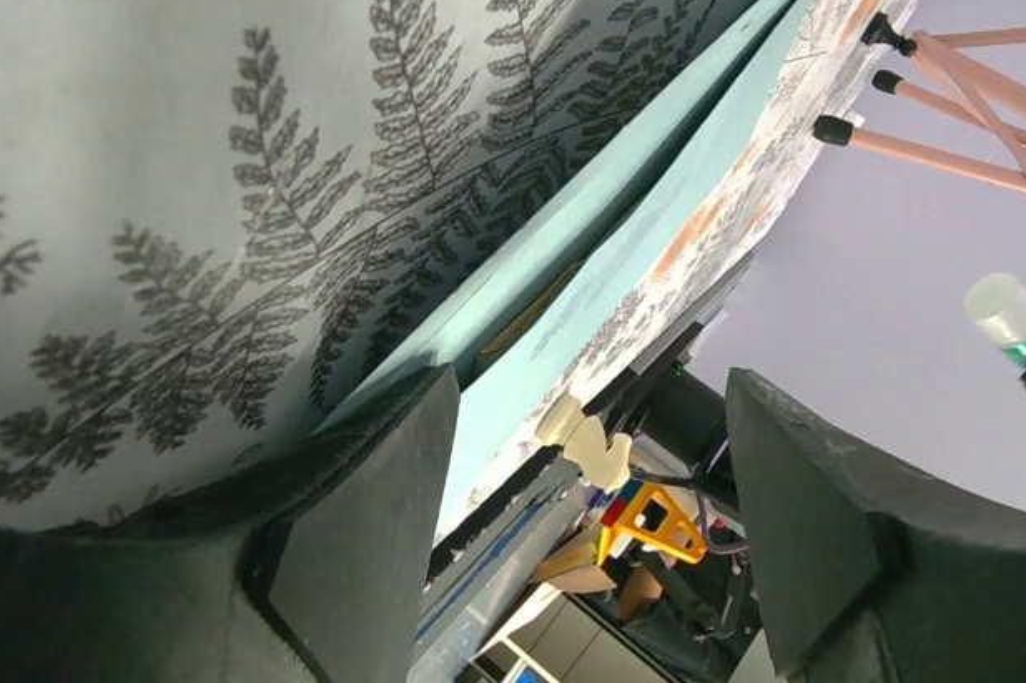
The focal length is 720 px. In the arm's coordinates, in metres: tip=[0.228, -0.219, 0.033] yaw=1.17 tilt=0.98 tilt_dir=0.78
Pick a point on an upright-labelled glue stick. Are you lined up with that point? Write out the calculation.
Upright-labelled glue stick: pixel (1023, 324)
Spot straight below the gripper: (493, 317)
Offset right in the picture ≈ 0.102 m
Offset up in the picture ≈ -0.053 m
Picture right, in the arm's axes = (cos(yaw), sin(yaw)) = (cos(1.17), sin(1.17)) = (0.390, 0.921)
Picture up, in the arm's axes = (-sin(yaw), cos(yaw)) = (-0.921, 0.390)
Move = offset right · picture right + offset up · picture up = 0.102 · (0.390, 0.921) + (-0.053) · (-0.921, 0.390) = (0.089, 0.073) m
Target = tip + move = (0.228, -0.219) + (0.089, 0.073) = (0.317, -0.146) m
Length of the move = √(0.089² + 0.073²) = 0.115 m
Lined up (within 0.02 m)? 0.115 ≥ 0.02, so no
